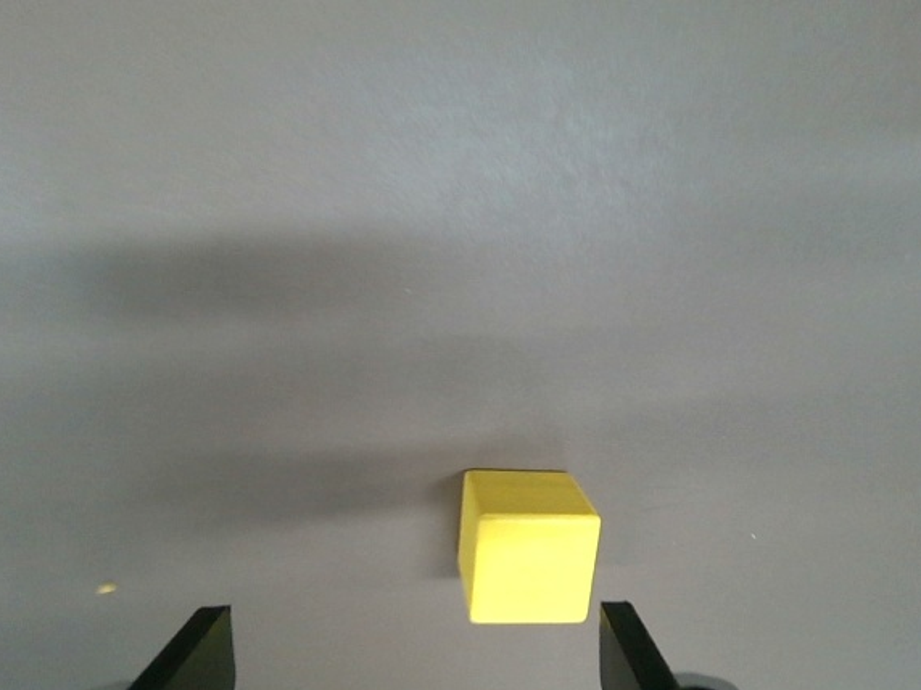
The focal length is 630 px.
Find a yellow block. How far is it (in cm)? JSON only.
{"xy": [530, 526], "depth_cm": 24.0}
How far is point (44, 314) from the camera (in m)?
0.25
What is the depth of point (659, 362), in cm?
27.9
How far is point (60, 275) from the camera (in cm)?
24.5
